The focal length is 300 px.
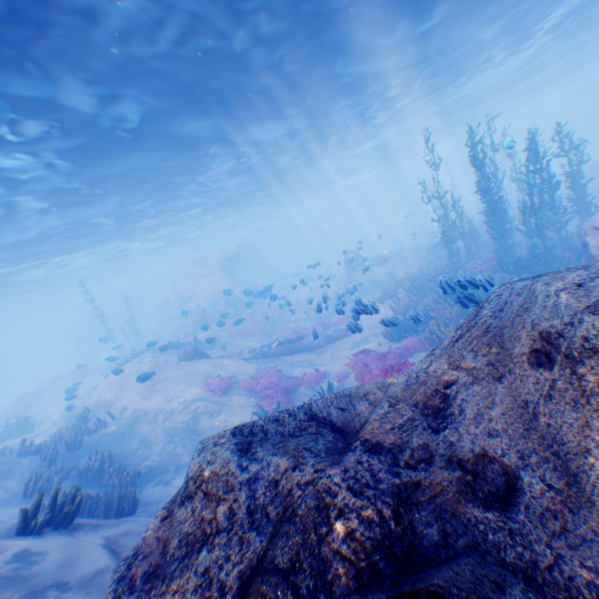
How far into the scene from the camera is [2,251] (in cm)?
2009

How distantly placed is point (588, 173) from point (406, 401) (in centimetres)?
3526

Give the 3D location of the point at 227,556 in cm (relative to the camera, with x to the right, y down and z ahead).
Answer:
(-59, 210, 245)

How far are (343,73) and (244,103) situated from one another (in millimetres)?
5196

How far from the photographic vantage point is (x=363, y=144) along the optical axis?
29.8 m

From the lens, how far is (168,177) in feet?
62.1

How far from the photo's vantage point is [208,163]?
19188 millimetres

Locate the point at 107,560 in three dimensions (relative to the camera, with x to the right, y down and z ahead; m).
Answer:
(-2.99, 4.05, 4.65)

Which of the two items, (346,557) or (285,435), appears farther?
(285,435)

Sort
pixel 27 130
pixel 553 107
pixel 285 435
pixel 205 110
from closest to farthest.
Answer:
1. pixel 285 435
2. pixel 27 130
3. pixel 205 110
4. pixel 553 107

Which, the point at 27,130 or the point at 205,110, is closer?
the point at 27,130

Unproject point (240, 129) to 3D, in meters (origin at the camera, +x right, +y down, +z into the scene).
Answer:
(-3.25, -9.28, 16.36)

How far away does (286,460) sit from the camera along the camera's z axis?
9.62ft

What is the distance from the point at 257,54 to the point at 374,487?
13848 millimetres

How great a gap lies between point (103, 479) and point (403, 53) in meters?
22.9

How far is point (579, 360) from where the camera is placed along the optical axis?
2.45 metres

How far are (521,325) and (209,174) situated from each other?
2209 centimetres

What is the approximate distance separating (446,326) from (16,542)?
13692 millimetres

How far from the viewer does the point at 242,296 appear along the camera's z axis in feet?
103

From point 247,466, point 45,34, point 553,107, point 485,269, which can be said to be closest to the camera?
point 247,466

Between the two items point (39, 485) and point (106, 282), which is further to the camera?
point (106, 282)

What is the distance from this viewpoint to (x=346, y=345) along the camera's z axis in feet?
52.0

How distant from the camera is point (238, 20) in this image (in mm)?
9234
